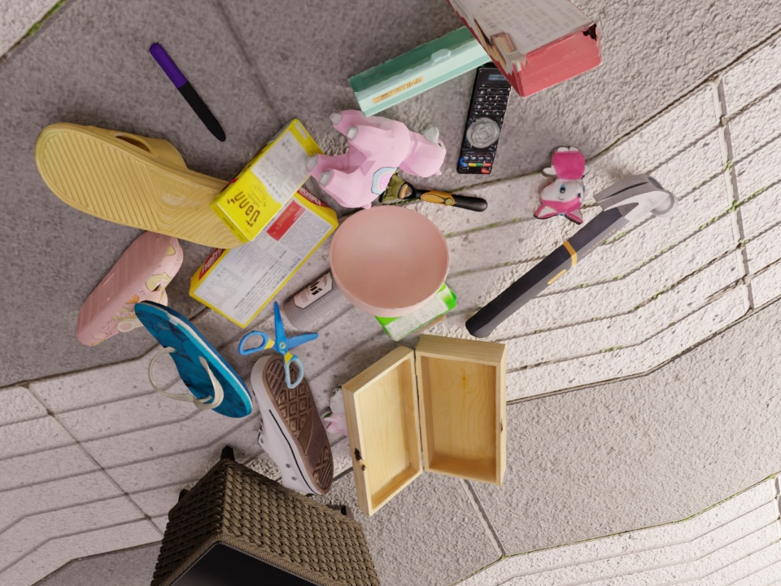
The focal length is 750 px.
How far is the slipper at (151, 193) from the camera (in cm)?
87.5
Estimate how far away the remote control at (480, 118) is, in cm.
90.2
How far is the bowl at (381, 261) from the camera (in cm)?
94.6
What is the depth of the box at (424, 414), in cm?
110.4
